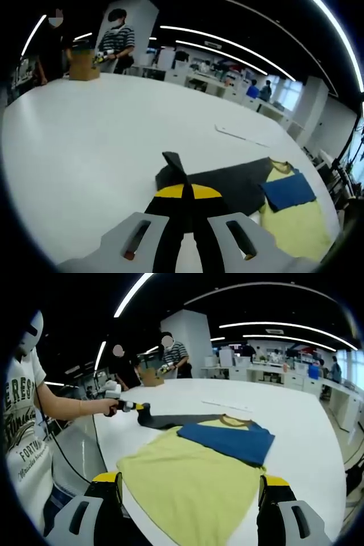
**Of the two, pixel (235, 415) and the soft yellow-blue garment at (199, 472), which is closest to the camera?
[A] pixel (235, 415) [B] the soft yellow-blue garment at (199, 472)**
B

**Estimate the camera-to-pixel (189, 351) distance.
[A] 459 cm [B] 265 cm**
B

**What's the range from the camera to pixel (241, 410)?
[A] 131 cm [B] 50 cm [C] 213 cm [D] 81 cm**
B

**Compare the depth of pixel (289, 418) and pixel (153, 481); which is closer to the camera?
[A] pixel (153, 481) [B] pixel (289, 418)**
A

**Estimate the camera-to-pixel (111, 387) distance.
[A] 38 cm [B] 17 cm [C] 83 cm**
A

